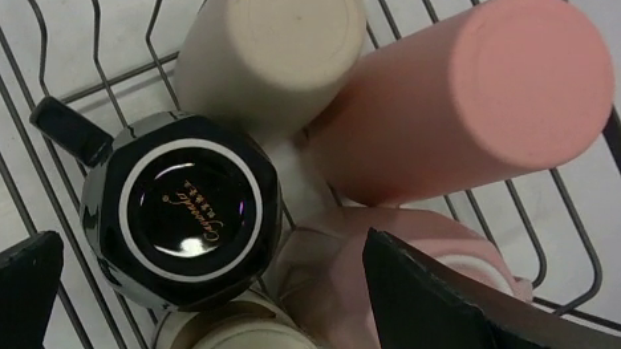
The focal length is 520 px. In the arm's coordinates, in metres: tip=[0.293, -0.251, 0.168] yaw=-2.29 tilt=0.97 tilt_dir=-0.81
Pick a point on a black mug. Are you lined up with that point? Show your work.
Black mug: pixel (182, 195)
Going straight down, the gripper lands at: (202, 269)
Offset right in the picture ≈ -0.007 m
Offset up in the picture ≈ 0.023 m
Picture right, in the arm's axes = (cos(yaw), sin(yaw)) = (cos(-2.29), sin(-2.29)) = (-0.659, -0.752)
Picture up, in the arm's axes = (-sin(yaw), cos(yaw)) = (0.752, -0.659)
Move = offset right * picture right + offset up * picture up = -0.007 * (-0.659, -0.752) + 0.023 * (0.752, -0.659) = (0.022, -0.010) m
Goal = tip + move = (0.293, -0.251) + (0.022, -0.010) = (0.315, -0.261) m
Length of the move = sqrt(0.022^2 + (-0.010)^2) = 0.024 m
Lined up (within 0.02 m)? 0.024 >= 0.02, so no
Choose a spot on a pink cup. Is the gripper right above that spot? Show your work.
Pink cup: pixel (321, 280)
Going straight down, the gripper lands at: (202, 269)
Offset right in the picture ≈ 0.053 m
Offset up in the picture ≈ -0.006 m
Picture right, in the arm's axes = (cos(yaw), sin(yaw)) = (cos(-2.29), sin(-2.29)) = (-0.659, -0.752)
Picture up, in the arm's axes = (-sin(yaw), cos(yaw)) = (0.752, -0.659)
Move = offset right * picture right + offset up * picture up = 0.053 * (-0.659, -0.752) + (-0.006) * (0.752, -0.659) = (-0.039, -0.036) m
Goal = tip + move = (0.293, -0.251) + (-0.039, -0.036) = (0.254, -0.287) m
Length of the move = sqrt((-0.039)^2 + (-0.036)^2) = 0.053 m
Lined up (within 0.02 m)? 0.053 >= 0.02, so no
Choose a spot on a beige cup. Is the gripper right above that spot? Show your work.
Beige cup: pixel (274, 43)
Going straight down, the gripper lands at: (202, 269)
Offset right in the picture ≈ 0.024 m
Offset up in the picture ≈ 0.078 m
Picture right, in the arm's axes = (cos(yaw), sin(yaw)) = (cos(-2.29), sin(-2.29)) = (-0.659, -0.752)
Picture up, in the arm's axes = (-sin(yaw), cos(yaw)) = (0.752, -0.659)
Move = offset right * picture right + offset up * picture up = 0.024 * (-0.659, -0.752) + 0.078 * (0.752, -0.659) = (0.043, -0.069) m
Goal = tip + move = (0.293, -0.251) + (0.043, -0.069) = (0.336, -0.320) m
Length of the move = sqrt(0.043^2 + (-0.069)^2) = 0.081 m
Lined up (within 0.02 m)? 0.081 >= 0.02, so no
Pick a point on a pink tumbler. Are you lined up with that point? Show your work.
Pink tumbler: pixel (495, 94)
Going straight down, the gripper lands at: (202, 269)
Offset right in the picture ≈ 0.092 m
Offset up in the picture ≈ 0.056 m
Picture right, in the arm's axes = (cos(yaw), sin(yaw)) = (cos(-2.29), sin(-2.29)) = (-0.659, -0.752)
Picture up, in the arm's axes = (-sin(yaw), cos(yaw)) = (0.752, -0.659)
Move = offset right * picture right + offset up * picture up = 0.092 * (-0.659, -0.752) + 0.056 * (0.752, -0.659) = (-0.019, -0.106) m
Goal = tip + move = (0.293, -0.251) + (-0.019, -0.106) = (0.274, -0.357) m
Length of the move = sqrt((-0.019)^2 + (-0.106)^2) = 0.108 m
Lined up (within 0.02 m)? 0.108 >= 0.02, so no
